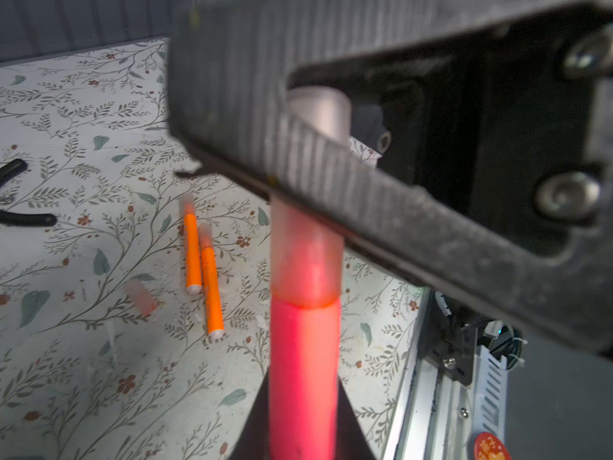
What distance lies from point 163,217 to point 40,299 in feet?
0.45

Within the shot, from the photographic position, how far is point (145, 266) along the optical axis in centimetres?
28.5

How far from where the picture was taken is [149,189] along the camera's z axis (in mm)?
342

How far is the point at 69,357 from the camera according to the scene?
0.22 metres

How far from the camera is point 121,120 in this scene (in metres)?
0.39

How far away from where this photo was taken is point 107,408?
21.2cm

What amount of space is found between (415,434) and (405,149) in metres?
0.32

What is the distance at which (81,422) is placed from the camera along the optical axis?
20.2 cm

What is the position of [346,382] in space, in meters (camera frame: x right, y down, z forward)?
(0.044, 0.157, 0.285)

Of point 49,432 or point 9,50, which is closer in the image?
point 49,432

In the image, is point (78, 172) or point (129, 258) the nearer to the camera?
point (129, 258)

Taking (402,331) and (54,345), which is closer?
(54,345)

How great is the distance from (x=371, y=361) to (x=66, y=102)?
0.55 metres

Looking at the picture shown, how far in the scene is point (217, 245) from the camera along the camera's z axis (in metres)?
0.33

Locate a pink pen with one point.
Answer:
(304, 359)

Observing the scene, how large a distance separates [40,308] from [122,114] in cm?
29.6

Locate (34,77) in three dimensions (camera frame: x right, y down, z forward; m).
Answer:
(-0.421, -0.220, 0.388)

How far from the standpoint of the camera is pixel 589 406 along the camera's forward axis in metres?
0.37
